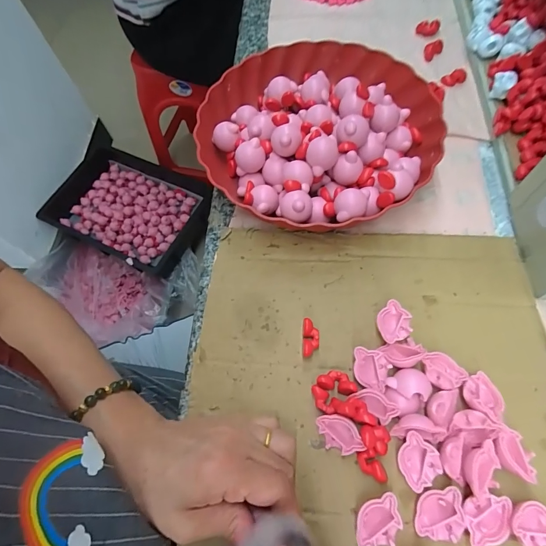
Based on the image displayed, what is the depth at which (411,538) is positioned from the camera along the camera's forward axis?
0.239m

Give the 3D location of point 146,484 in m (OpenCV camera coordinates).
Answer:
(-0.078, 0.130, 0.213)

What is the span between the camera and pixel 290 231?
34.5 cm

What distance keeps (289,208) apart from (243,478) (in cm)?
20.6

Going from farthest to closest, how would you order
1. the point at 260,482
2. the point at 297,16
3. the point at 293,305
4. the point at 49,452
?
the point at 297,16 > the point at 293,305 > the point at 260,482 > the point at 49,452

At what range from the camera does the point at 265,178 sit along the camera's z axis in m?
0.348

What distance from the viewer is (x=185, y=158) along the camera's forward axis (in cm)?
162.4

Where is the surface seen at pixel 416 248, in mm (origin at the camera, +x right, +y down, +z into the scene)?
(138, -24, 332)

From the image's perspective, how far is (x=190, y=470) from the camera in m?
0.207

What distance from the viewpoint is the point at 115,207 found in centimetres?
115.3

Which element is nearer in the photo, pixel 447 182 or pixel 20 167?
pixel 447 182

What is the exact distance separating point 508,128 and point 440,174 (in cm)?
9.6

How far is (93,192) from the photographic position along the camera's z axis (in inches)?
46.71

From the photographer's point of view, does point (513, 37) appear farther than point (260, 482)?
Yes

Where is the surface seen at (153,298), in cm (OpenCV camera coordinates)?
(-35.6, 7.7, 102.9)

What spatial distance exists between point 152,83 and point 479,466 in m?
1.063

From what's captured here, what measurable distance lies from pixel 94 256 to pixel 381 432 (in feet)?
3.893

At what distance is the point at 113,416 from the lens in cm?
24.4

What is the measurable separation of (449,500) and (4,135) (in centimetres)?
174.6

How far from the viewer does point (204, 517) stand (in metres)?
0.212

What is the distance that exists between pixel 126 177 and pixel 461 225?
114.9 centimetres

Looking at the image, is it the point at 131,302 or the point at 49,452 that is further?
the point at 131,302

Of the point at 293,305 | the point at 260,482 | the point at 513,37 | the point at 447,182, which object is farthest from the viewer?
the point at 513,37
